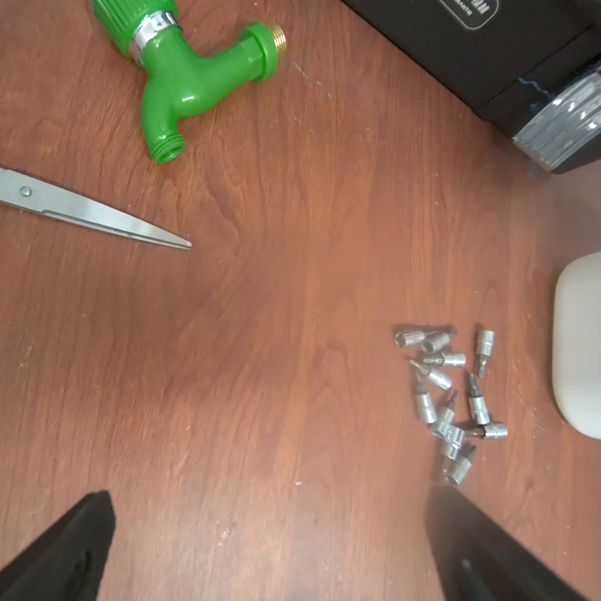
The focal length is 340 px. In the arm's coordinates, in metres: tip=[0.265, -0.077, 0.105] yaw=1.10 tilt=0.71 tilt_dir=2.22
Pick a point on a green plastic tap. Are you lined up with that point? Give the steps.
Green plastic tap: pixel (192, 82)
Spot straight below the gripper: (211, 437)
Offset right in the picture: about -0.020 m
Offset up in the picture: about 0.175 m
Picture right, in the arm's axes = (cos(yaw), sin(yaw)) = (cos(1.10), sin(1.10)) = (0.454, 0.891)
Picture up, in the arm's axes = (-sin(yaw), cos(yaw)) = (-0.891, 0.454)
Move = offset right * picture right + offset up * picture up = -0.020 * (0.454, 0.891) + 0.175 * (-0.891, 0.454) = (-0.165, 0.062) m
New position = tip + move = (0.265, -0.077) + (-0.165, 0.062) = (0.100, -0.015) m
Distance to move = sqrt((-0.165)^2 + 0.062^2) = 0.176 m
Lined up (within 0.02 m)? 0.176 >= 0.02, so no
